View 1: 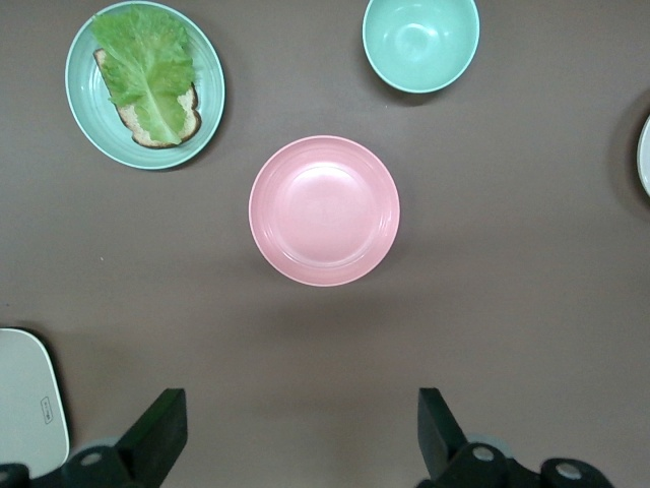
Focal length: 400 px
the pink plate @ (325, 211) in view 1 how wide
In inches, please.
The pink plate @ (325, 211) in view 1 is approximately 7.8 in in width.
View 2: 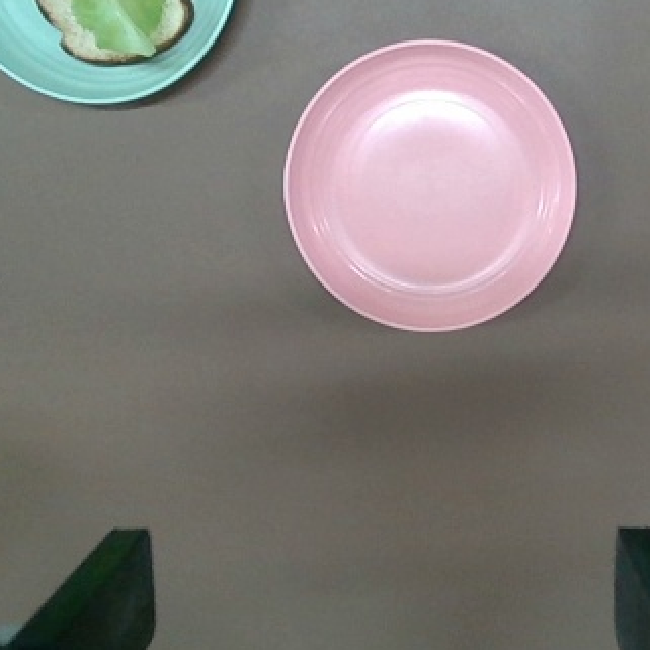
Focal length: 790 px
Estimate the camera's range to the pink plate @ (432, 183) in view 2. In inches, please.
The pink plate @ (432, 183) in view 2 lies at roughly 21.7 in from the camera.
